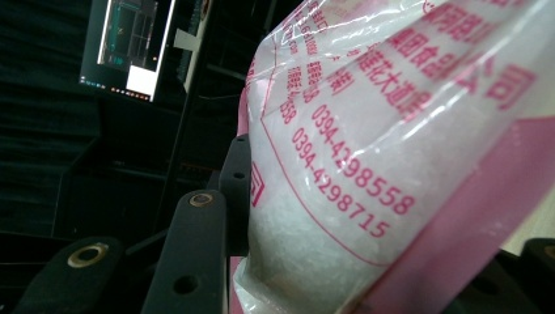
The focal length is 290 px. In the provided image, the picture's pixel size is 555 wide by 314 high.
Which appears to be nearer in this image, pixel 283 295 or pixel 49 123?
pixel 283 295

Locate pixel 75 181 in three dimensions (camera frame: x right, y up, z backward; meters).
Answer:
(-0.986, -0.117, -1.374)

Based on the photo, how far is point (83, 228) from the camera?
1.388 m

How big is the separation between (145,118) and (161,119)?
91 mm

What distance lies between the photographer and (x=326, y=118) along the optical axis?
67mm

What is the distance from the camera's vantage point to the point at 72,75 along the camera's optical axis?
71.11 inches

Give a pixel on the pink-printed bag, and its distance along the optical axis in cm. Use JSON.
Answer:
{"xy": [394, 162], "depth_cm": 5.4}

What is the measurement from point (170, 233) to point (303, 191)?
32 mm

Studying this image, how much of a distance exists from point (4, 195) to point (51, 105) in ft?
2.277

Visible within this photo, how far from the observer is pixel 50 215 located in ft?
6.444

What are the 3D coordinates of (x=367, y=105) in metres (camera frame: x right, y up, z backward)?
(0.019, 0.011, -0.061)

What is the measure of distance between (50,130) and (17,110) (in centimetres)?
20.4

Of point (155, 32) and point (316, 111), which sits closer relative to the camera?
point (316, 111)

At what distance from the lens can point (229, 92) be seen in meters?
1.855

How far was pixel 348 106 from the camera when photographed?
0.211 feet

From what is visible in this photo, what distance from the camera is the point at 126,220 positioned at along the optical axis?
1.447m

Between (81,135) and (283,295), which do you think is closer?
(283,295)

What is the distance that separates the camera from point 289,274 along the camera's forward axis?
0.071 meters
